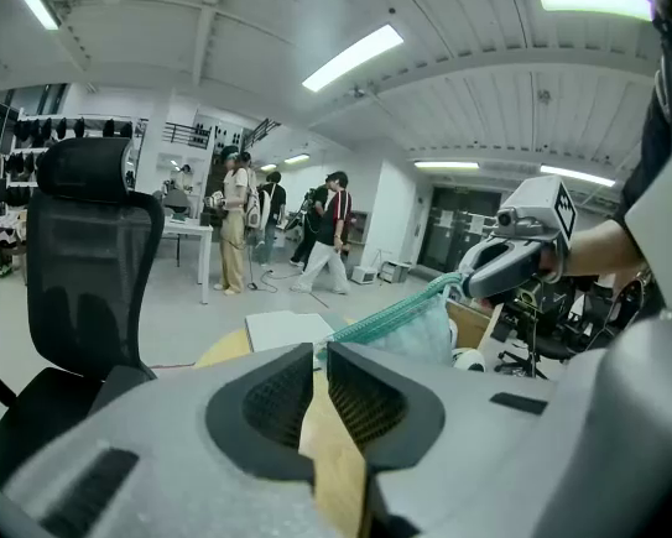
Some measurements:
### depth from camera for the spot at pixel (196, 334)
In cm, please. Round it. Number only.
123

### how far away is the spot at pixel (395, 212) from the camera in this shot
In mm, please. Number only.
4037

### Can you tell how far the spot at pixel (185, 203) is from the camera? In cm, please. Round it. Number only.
236

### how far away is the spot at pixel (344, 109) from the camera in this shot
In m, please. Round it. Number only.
2.26

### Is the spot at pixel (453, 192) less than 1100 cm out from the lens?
Yes

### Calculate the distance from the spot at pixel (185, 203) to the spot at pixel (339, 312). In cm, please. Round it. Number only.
297

